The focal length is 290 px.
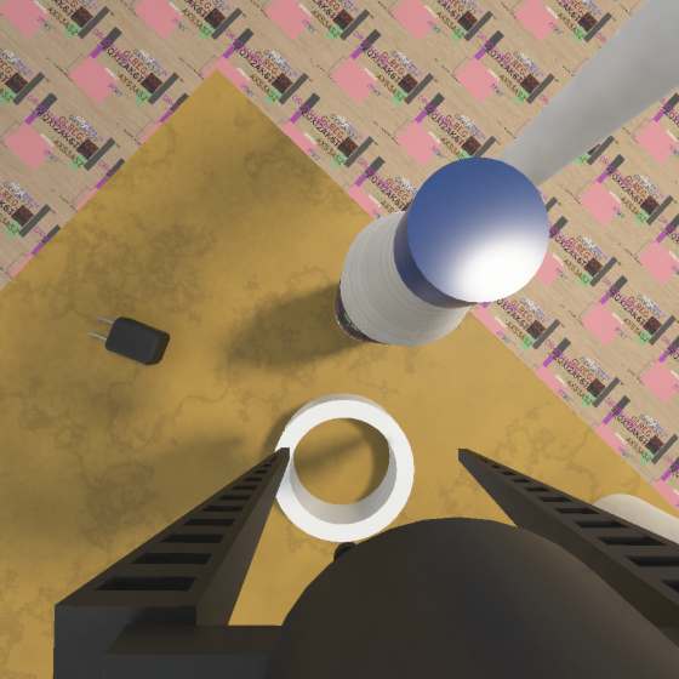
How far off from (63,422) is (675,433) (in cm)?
164.7

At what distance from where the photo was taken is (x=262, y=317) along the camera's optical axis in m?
0.222

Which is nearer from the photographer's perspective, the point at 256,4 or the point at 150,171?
the point at 150,171

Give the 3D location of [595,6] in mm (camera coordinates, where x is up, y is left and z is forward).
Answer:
(1155, -890, 995)

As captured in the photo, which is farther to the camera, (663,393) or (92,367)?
(663,393)

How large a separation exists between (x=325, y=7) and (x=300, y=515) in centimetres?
144.6

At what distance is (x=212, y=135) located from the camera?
219mm

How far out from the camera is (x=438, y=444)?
229 mm

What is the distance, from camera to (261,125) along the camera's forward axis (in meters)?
0.221

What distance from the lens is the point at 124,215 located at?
217mm

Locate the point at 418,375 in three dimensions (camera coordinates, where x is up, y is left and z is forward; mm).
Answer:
(-28, -63, 228)

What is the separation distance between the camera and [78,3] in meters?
0.926

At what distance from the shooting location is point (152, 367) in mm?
219

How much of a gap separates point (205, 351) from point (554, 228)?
3.997 feet

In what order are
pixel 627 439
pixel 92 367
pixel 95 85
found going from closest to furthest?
pixel 92 367
pixel 95 85
pixel 627 439

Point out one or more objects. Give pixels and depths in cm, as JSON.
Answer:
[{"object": "bottle", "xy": [443, 254], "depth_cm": 5.9}, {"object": "plug", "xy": [135, 340], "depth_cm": 20.2}]

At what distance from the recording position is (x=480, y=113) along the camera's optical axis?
3.223 feet

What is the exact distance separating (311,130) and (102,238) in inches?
38.34
